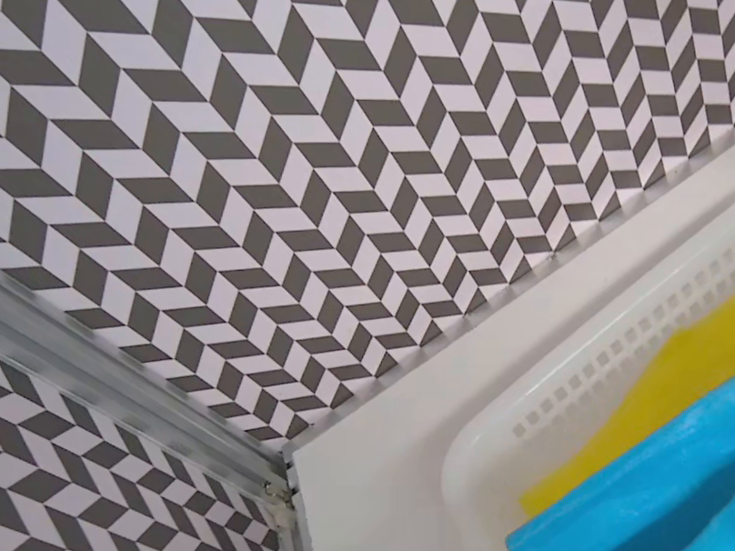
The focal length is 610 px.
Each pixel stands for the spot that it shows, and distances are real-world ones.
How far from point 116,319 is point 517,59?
33.3 centimetres

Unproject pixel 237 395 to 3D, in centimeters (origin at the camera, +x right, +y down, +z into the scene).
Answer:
(-10.4, 10.0, 56.1)

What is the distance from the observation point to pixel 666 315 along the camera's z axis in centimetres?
39.3

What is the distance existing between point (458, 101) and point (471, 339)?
0.191 meters

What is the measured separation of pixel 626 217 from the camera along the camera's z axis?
1.723 ft

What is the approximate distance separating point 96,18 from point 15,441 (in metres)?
0.236

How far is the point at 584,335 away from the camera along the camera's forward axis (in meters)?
0.397

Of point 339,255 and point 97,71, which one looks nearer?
point 97,71

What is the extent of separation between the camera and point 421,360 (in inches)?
22.43

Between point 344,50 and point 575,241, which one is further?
point 575,241

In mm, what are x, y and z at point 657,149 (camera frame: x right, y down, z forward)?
(253, -105, 511)

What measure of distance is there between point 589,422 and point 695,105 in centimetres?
27.6

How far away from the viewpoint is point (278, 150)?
45.2cm

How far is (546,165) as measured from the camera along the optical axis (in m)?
0.499

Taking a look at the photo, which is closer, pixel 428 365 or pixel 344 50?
pixel 344 50

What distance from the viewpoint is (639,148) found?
508 mm

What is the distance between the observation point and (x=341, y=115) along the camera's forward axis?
446mm

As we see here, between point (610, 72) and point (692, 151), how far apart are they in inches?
4.85

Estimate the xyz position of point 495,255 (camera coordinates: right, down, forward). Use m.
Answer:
(0.115, -0.016, 0.537)

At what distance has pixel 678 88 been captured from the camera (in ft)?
1.585

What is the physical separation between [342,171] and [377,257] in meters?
0.076
